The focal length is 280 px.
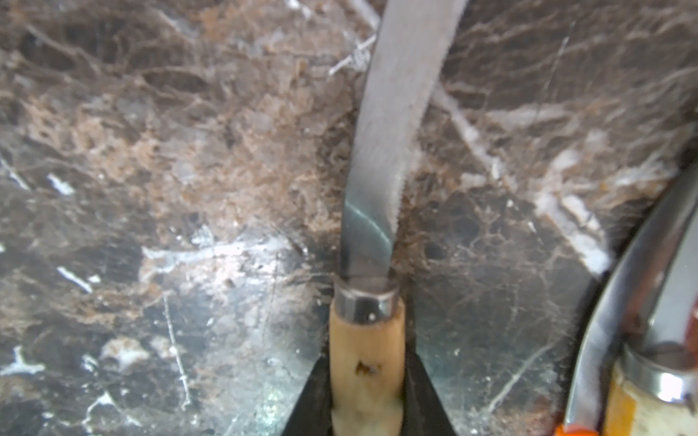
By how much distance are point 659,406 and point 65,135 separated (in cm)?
18.0

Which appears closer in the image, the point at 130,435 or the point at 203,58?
the point at 203,58

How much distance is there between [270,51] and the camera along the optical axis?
67mm

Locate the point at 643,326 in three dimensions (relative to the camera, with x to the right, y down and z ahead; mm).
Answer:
(89, 31, 79)

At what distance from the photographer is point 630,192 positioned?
73 mm

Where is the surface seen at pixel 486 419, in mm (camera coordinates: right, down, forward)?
(53, 72, 104)

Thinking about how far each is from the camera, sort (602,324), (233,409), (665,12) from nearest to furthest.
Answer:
(665,12), (602,324), (233,409)

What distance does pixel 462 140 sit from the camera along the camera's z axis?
0.071 m

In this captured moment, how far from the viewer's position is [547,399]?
0.100 metres

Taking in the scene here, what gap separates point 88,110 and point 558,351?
6.06 inches

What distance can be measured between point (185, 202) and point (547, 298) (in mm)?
112

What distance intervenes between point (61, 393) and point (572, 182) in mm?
178

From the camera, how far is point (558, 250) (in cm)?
8.0

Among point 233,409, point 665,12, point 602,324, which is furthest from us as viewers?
point 233,409

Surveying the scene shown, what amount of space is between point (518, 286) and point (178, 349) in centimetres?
11.2

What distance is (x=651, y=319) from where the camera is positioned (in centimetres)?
7.7

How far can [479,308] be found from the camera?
3.46 inches

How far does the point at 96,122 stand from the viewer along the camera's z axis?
0.243ft

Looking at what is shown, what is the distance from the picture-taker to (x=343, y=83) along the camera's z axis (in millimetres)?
68

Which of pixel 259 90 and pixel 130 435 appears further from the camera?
pixel 130 435

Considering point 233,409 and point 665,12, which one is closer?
point 665,12

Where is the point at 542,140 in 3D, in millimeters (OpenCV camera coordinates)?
(51, -19, 70)

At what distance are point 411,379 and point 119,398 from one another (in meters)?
0.104
